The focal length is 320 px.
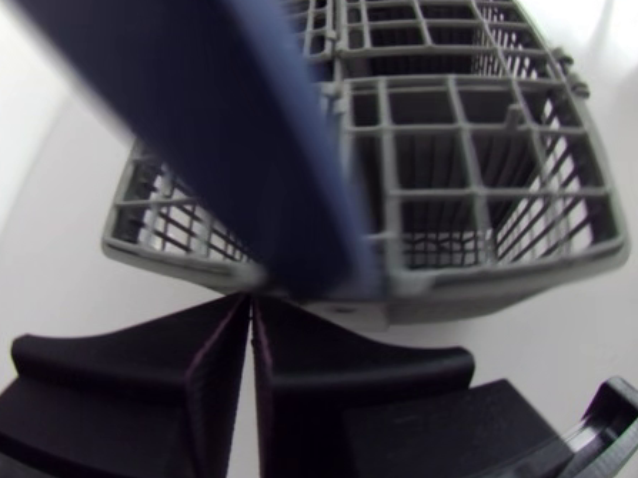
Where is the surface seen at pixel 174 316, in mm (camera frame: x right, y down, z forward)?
(-34, 19, 71)

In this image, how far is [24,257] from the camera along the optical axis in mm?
304

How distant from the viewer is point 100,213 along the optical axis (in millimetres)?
277

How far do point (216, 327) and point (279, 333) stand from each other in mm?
14

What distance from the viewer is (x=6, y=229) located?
13.57 inches

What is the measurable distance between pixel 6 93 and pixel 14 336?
377mm

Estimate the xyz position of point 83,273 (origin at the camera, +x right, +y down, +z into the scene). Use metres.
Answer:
(-0.233, 0.040, 0.261)

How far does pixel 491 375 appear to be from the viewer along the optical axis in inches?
6.32

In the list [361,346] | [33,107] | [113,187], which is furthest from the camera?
[33,107]

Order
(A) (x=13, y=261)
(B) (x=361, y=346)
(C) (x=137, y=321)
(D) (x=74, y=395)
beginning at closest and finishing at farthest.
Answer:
1. (D) (x=74, y=395)
2. (B) (x=361, y=346)
3. (C) (x=137, y=321)
4. (A) (x=13, y=261)

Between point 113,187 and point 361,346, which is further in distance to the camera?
point 113,187

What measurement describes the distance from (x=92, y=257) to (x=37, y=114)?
1.108 feet

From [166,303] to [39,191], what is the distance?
0.325 meters

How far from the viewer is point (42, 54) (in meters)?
0.316

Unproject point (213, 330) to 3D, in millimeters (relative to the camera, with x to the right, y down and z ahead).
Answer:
(-21, 19, 63)

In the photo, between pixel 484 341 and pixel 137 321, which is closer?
pixel 484 341

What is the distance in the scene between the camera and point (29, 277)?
0.289 meters

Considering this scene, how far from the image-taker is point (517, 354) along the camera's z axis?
0.524 ft

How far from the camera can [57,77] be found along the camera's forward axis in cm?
36.2

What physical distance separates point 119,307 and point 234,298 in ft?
0.687

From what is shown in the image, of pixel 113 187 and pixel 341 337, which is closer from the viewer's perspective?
pixel 341 337

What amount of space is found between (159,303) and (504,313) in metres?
0.244

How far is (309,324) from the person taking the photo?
0.072m
